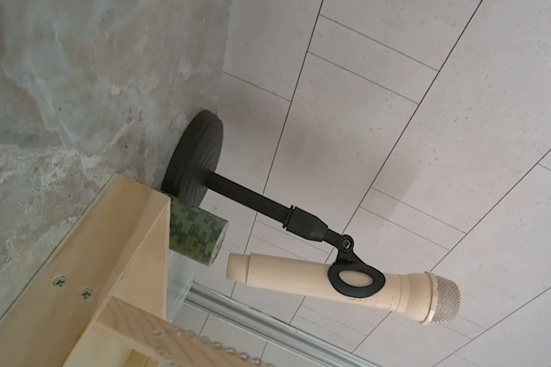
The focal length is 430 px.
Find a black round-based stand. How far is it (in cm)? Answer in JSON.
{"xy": [196, 154], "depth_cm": 37.0}
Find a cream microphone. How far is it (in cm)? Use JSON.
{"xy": [423, 295], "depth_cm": 40.9}
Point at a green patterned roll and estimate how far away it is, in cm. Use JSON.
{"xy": [196, 228], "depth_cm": 33.5}
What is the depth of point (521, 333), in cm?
62.9
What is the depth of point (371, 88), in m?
0.43
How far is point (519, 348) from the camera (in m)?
0.65
